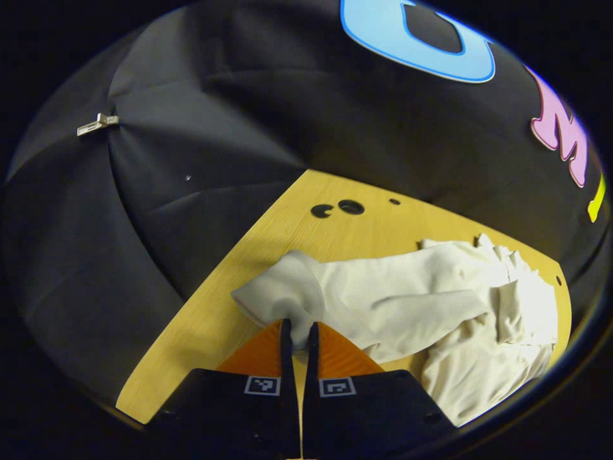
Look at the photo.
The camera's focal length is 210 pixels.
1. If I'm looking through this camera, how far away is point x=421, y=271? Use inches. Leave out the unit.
10.4
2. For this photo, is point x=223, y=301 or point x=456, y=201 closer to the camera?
point x=223, y=301
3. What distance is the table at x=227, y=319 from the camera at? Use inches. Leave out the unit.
7.9
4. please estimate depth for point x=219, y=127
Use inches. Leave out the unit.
15.1
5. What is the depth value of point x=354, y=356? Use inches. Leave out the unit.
3.4
